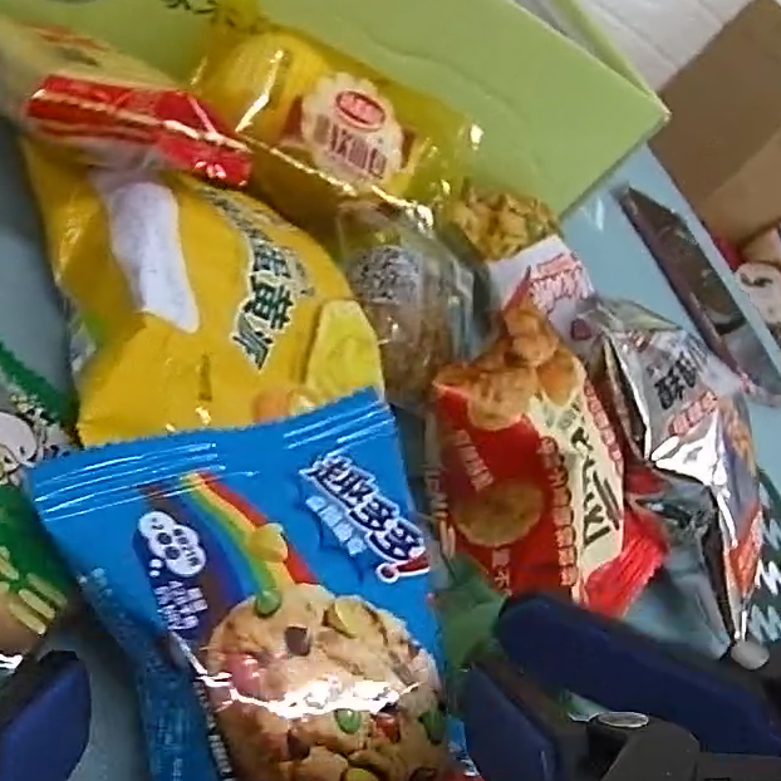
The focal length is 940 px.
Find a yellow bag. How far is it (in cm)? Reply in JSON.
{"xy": [219, 296], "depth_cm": 20.5}
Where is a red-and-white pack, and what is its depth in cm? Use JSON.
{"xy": [533, 472], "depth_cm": 23.1}
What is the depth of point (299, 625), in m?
0.147
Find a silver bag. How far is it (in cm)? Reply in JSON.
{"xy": [683, 409], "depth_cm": 27.0}
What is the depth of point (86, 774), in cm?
15.9
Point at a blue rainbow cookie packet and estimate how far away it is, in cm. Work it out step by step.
Location: (281, 623)
Opposite edges: (138, 698), (433, 611)
Span in the image = √((433 − 138)² + (698 − 611)²) = 308 px
Physical span ≈ 5.2 cm
Distance = focal length × physical span ÷ span in the image = 940 × 5.2 ÷ 308 = 15.9 cm
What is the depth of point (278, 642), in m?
0.144
